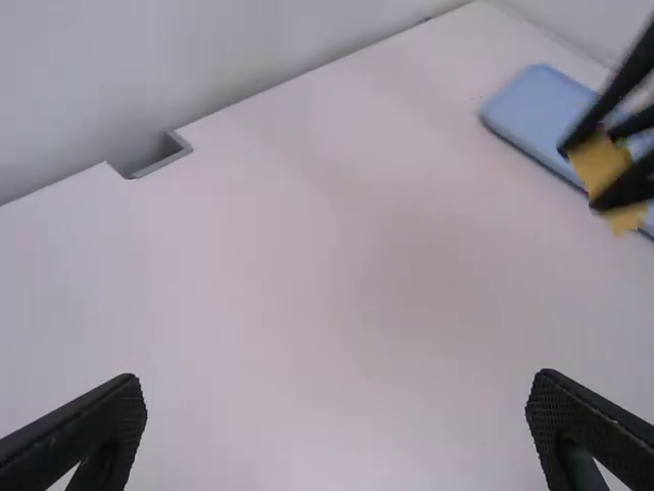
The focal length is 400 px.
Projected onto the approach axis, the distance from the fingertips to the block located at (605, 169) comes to 12 cm.
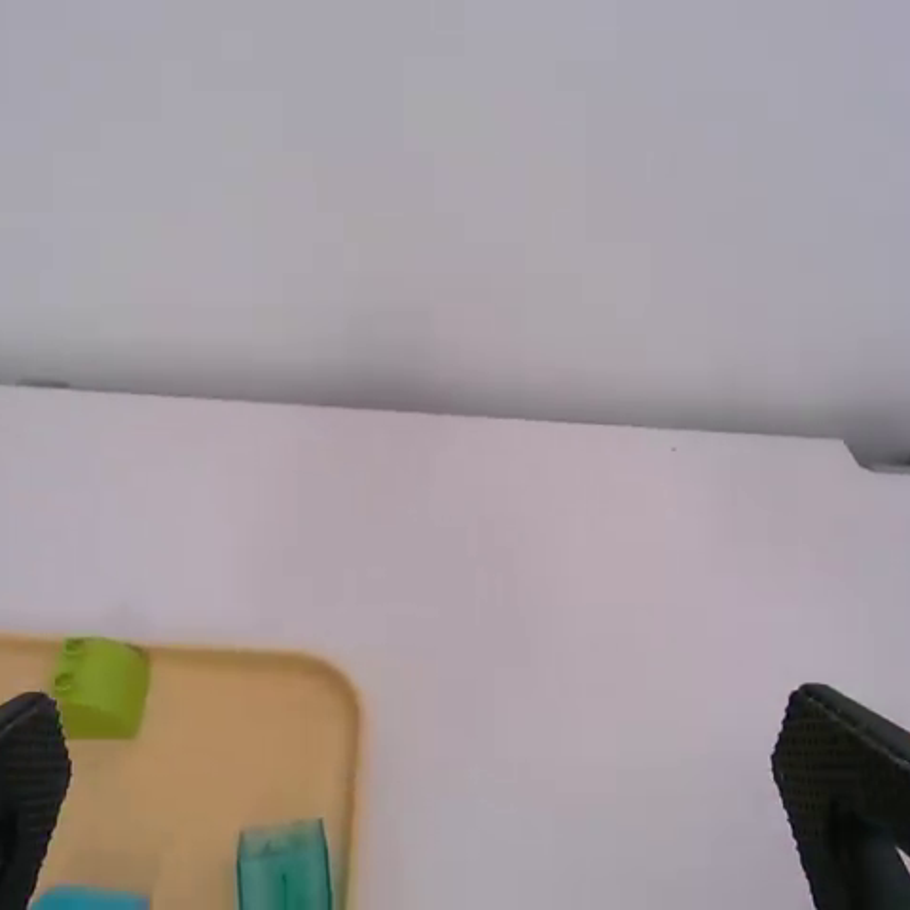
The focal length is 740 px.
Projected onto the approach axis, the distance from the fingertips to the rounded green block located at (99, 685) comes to 17 cm.
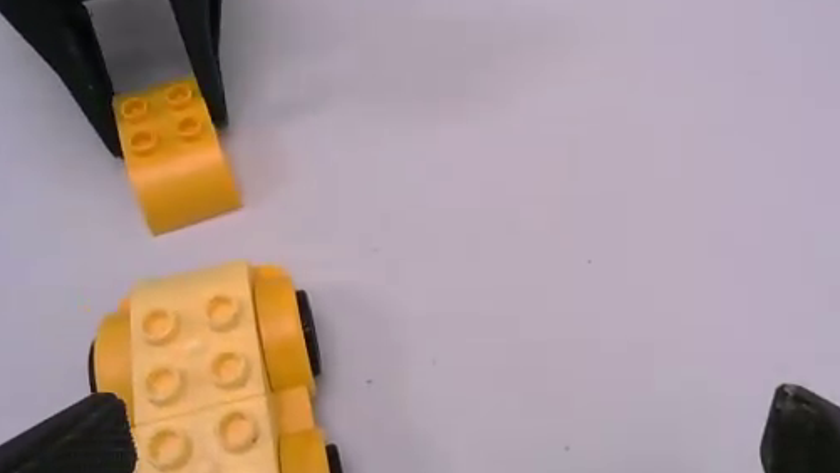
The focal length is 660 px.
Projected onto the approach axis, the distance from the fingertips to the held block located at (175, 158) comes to 14 cm.
